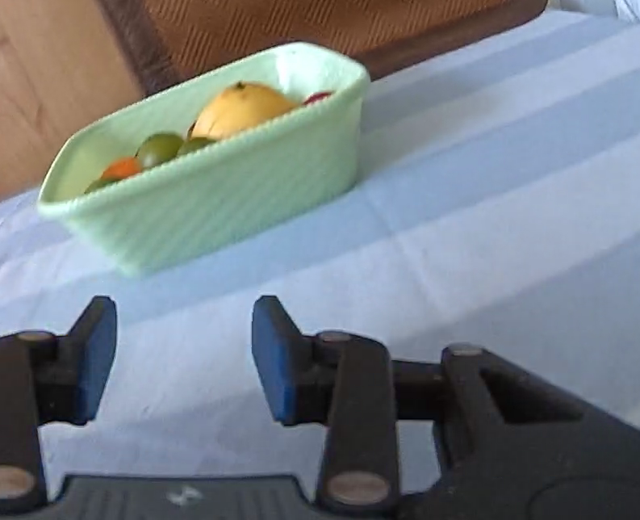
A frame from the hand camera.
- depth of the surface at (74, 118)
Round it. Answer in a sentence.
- The camera sees the surface at (74, 118) at a depth of 51 cm.
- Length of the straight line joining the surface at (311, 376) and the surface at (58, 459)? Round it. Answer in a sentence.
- A string stretched from the surface at (311, 376) to the surface at (58, 459) would measure 14 cm.
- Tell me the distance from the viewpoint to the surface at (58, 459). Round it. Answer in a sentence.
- The surface at (58, 459) sits 19 cm from the camera.
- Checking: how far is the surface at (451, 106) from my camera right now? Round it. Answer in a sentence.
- Measured from the camera, the surface at (451, 106) is 34 cm away.
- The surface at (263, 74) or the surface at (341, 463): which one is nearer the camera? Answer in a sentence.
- Depth-wise, of the surface at (263, 74) and the surface at (341, 463), the nearer is the surface at (341, 463).
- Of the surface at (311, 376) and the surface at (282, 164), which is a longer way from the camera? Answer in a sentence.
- Of the surface at (311, 376) and the surface at (282, 164), the one with the larger depth is the surface at (282, 164).
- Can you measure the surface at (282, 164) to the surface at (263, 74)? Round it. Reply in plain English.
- Straight-line distance, the surface at (282, 164) to the surface at (263, 74): 16 cm.
